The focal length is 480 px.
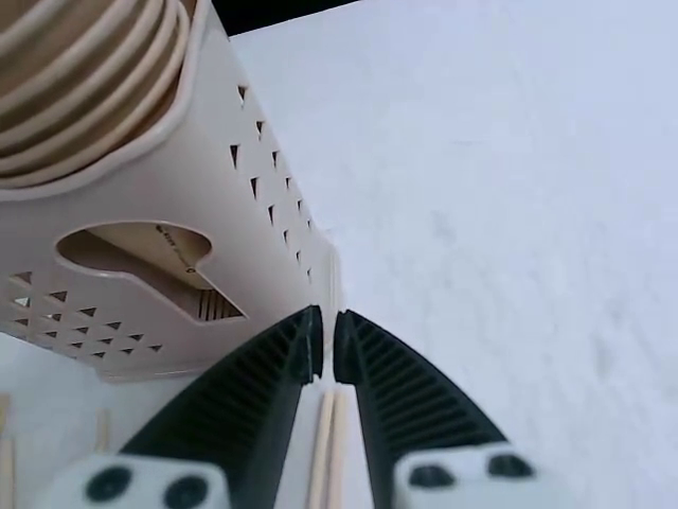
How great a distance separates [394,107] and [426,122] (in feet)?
0.094

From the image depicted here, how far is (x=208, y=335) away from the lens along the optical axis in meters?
0.220

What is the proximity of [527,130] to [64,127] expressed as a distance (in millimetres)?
264

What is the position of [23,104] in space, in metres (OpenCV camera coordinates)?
(-0.064, -0.029, 0.094)

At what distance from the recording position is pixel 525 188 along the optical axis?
0.903 feet

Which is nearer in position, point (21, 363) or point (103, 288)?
point (103, 288)

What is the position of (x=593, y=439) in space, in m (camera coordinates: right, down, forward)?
(0.103, 0.078, 0.203)

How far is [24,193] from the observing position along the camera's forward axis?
111 millimetres

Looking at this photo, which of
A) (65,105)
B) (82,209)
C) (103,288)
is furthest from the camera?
(103,288)

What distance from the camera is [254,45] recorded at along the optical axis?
0.418m

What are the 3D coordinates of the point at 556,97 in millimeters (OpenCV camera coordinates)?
(132, -100, 305)

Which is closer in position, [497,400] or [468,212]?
[497,400]

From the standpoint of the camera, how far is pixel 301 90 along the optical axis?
14.60 inches

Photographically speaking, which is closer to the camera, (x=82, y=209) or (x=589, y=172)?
(x=82, y=209)

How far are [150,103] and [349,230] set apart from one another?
7.48 inches

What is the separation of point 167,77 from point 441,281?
0.599 ft

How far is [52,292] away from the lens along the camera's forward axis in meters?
0.169

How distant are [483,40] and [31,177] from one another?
0.325m

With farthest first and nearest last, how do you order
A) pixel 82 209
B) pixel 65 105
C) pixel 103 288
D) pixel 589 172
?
pixel 589 172, pixel 103 288, pixel 82 209, pixel 65 105

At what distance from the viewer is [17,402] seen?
28.1cm

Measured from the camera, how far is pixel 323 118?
34.8 cm

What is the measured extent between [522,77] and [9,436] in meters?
0.384

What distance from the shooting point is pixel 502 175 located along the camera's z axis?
284mm
